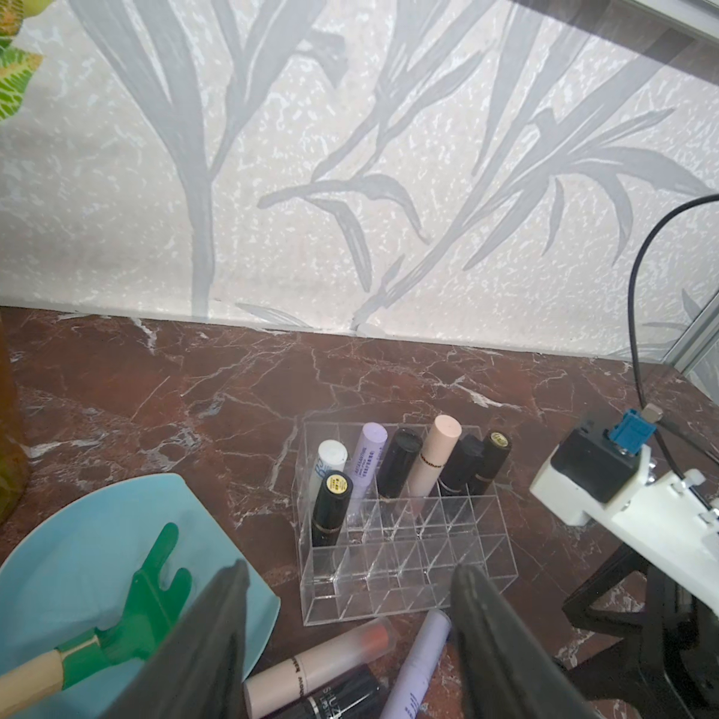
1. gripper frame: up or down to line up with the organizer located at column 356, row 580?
down
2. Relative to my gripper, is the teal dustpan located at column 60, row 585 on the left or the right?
left
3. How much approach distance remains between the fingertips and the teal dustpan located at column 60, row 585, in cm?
9.3 centimeters
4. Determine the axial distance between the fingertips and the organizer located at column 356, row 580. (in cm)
12.5 centimeters
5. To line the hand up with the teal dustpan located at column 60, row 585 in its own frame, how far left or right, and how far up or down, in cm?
left 17.0 centimeters; down 13.2 centimeters
